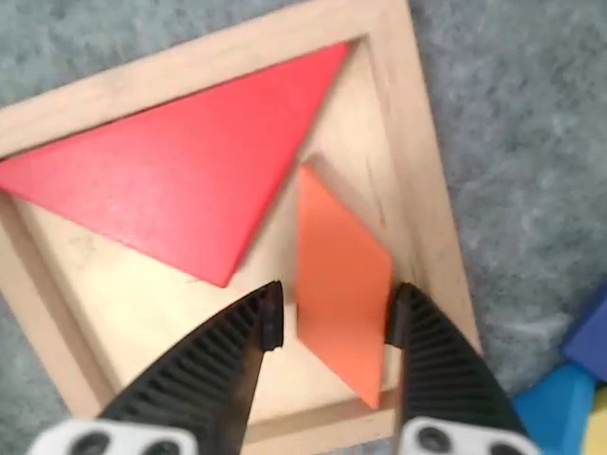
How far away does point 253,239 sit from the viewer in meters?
0.120

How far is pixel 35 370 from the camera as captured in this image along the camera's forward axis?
14.1cm

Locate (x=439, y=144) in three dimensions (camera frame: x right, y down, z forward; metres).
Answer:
(0.036, -0.020, 0.110)

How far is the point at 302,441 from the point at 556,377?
0.078 m

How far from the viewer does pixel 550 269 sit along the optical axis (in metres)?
0.117

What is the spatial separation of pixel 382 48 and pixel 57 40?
0.267 ft

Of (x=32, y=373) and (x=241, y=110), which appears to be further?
(x=32, y=373)

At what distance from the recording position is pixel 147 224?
0.115 m

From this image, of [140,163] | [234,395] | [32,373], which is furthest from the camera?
[32,373]

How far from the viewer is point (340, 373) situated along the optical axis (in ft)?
0.421

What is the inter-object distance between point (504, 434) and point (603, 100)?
0.080 m

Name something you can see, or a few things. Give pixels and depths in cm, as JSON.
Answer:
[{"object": "red triangle", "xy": [181, 181], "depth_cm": 11.1}, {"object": "square wooden tray", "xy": [417, 171], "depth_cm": 10.8}, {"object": "orange parallelogram", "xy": [343, 285], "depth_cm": 12.1}]

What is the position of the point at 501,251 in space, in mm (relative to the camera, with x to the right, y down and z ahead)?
(55, 8, 117)

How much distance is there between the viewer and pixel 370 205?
117mm

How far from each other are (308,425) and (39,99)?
120 millimetres

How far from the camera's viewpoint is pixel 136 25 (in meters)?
0.107

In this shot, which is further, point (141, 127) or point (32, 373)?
point (32, 373)

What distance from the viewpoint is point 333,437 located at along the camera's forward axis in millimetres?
134
